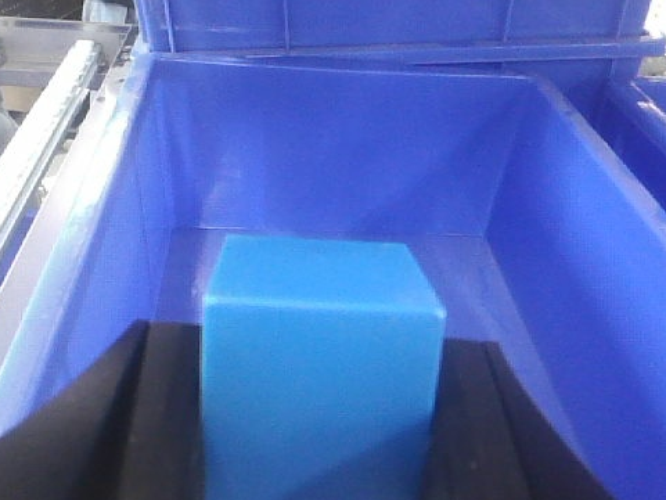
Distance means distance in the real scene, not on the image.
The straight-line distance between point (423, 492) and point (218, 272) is 4.4 centimetres.
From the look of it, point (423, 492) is 10.1 centimetres from the camera.
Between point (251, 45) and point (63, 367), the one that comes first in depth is point (63, 367).
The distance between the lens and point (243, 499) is 10.7 centimetres.
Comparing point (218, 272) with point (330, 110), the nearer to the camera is point (218, 272).
